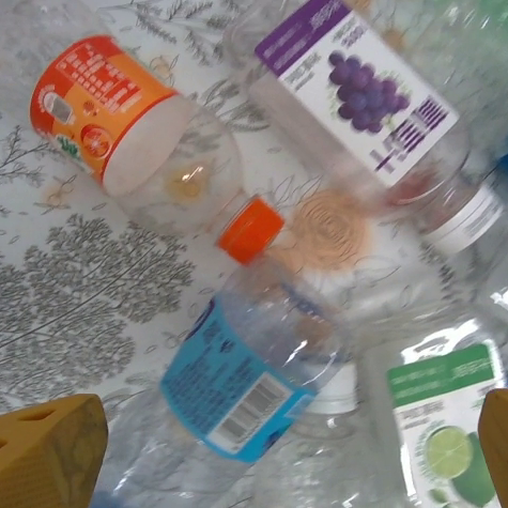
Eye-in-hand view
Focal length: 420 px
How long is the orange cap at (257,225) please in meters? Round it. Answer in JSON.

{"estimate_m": 0.03}

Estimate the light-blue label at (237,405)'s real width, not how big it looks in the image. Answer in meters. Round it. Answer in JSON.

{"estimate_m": 0.05}

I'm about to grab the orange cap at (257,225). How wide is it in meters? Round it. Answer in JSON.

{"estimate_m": 0.02}

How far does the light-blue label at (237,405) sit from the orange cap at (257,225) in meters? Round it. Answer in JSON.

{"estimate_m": 0.08}

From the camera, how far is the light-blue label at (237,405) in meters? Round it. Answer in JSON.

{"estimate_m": 0.15}

